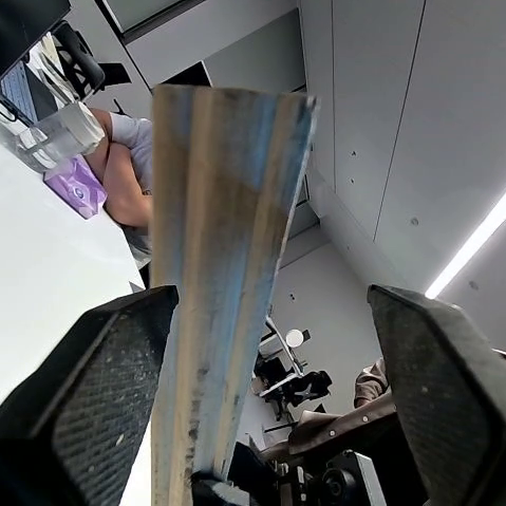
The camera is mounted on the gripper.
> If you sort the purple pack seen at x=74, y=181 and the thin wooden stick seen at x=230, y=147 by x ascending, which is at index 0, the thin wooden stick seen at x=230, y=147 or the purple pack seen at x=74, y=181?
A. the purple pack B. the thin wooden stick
A
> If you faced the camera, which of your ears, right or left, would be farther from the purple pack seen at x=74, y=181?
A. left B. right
A
